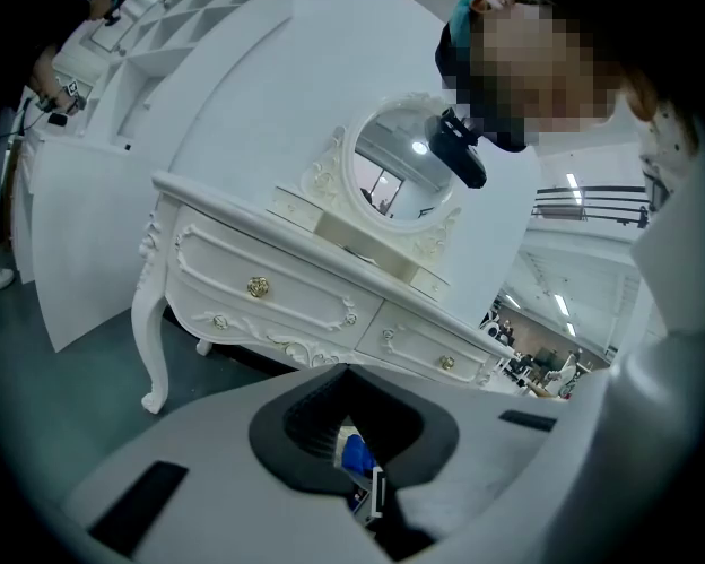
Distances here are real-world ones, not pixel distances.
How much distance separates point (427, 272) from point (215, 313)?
0.612 m

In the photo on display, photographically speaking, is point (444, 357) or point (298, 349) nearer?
point (298, 349)

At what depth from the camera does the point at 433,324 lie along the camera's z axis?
0.319 metres

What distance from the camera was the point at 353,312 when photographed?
0.293 meters

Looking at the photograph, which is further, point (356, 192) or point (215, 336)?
point (356, 192)

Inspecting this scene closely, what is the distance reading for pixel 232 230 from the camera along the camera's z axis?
206 mm

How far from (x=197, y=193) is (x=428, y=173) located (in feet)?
2.669

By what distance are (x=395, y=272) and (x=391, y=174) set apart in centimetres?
40.9

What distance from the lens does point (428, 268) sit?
1.917 ft

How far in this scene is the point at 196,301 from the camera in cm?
22.6

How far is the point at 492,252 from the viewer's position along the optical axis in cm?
77.5

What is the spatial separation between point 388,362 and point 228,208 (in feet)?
1.282

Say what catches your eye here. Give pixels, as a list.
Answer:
- oval mirror (403, 162)

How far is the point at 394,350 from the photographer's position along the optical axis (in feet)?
1.081

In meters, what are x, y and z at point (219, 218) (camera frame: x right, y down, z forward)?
(-0.186, -0.089, 0.195)

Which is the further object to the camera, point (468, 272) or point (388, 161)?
point (468, 272)

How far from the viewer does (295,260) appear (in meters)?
0.246

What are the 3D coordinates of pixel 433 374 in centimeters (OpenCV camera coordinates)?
(18.7, 21.4, 34.8)
